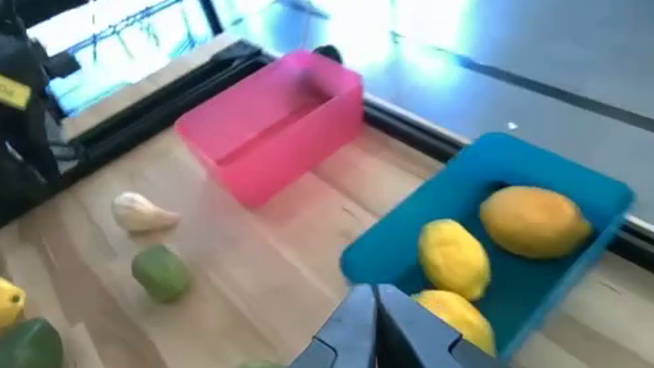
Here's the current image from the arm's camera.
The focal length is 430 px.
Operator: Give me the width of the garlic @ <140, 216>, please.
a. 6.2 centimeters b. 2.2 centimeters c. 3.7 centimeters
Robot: c
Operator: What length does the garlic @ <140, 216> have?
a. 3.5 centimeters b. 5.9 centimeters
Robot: b
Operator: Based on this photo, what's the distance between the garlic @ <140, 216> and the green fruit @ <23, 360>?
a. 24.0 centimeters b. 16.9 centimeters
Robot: b
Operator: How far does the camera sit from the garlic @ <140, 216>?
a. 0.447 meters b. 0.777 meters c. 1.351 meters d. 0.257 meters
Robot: a
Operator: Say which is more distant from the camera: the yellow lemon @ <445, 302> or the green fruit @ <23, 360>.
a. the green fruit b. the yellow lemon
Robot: a
